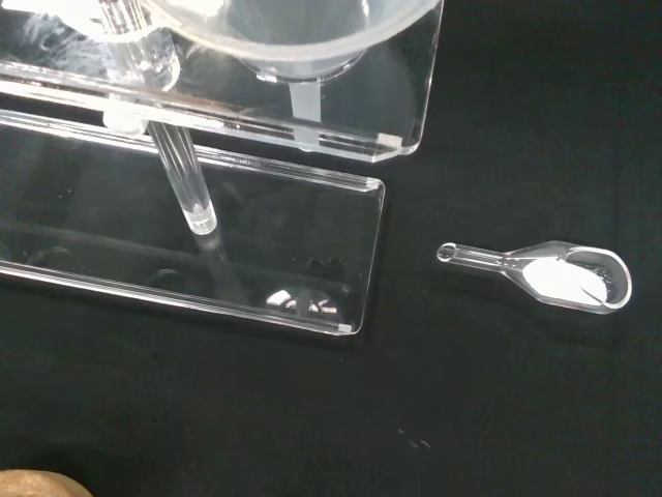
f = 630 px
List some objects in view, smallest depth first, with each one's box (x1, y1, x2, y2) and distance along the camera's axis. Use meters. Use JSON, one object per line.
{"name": "clear glass tube", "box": [99, 0, 217, 235], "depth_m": 0.186}
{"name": "clear glass scoop", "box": [437, 241, 632, 314], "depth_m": 0.355}
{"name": "clear glass tube", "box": [438, 243, 505, 272], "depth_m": 0.364}

